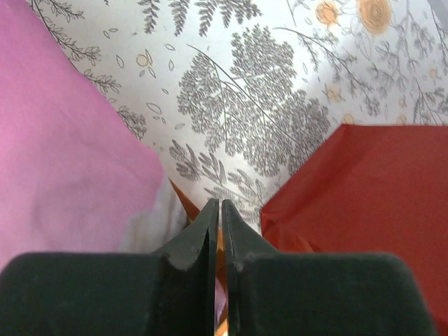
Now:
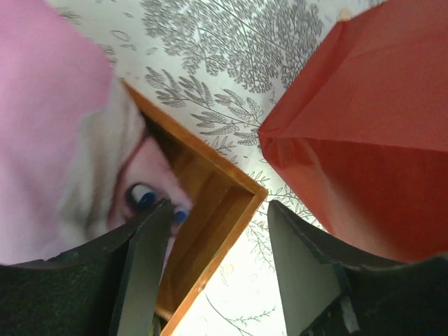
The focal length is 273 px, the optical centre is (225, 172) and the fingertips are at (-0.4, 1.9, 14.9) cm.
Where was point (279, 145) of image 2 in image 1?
[281, 234]
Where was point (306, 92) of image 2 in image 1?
[310, 190]
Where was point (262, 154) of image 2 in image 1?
[261, 232]
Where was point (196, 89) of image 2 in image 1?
[213, 166]
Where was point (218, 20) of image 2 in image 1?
[243, 108]
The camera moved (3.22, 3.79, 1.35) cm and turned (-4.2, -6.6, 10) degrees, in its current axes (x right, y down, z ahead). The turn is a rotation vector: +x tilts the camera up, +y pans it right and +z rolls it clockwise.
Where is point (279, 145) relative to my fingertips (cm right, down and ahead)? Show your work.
Same point in image 1: (281, 234)
Lens distortion: small
Corrected for the turn = (281, 234) rotated by (4.2, 6.6, -10) degrees = (322, 201)
Shift in y = 201 - 145 = 56 px
Pixels from centre = 201 - 172 = 29 px
Depth = (focal length * move down - pixels from centre * move ahead) / shift = (273 * 3.79 - 29 * 1.35) / 56 = (1034.67 - 39.15) / 56 = 995.52 / 56 = 17.8 cm
Right of the camera = (x - centre x) * depth / focal length = (279 - 225) * 17.8 / 273 = 3.5 cm
Down from the camera = (y - centre y) * depth / focal length = (145 - 172) * 17.8 / 273 = -1.8 cm
From the fingertips = (right, down, depth) - fingertips = (3.5, -1.8, 17.8) - (-0.4, 1.9, 14.9) = (3.9, -3.7, 2.9) cm
Would closing now pinch that exact spot? no
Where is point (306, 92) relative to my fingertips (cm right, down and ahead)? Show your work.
Same point in image 1: (310, 190)
Lens distortion: small
Corrected for the turn = (310, 190) rotated by (4.2, 6.6, -10) degrees = (346, 152)
Shift in y = 152 - 92 = 60 px
Pixels from centre = 152 - 172 = -20 px
Depth = (focal length * move down - pixels from centre * move ahead) / shift = (273 * 3.79 - (-20) * 1.35) / 60 = (1034.67 - (-27)) / 60 = 1061.67 / 60 = 17.7 cm
Right of the camera = (x - centre x) * depth / focal length = (306 - 225) * 17.7 / 273 = 5.3 cm
Down from the camera = (y - centre y) * depth / focal length = (92 - 172) * 17.7 / 273 = -5.2 cm
From the fingertips = (right, down, depth) - fingertips = (5.3, -5.2, 17.7) - (-0.4, 1.9, 14.9) = (5.7, -7.1, 2.8) cm
Would closing now pinch that exact spot? no
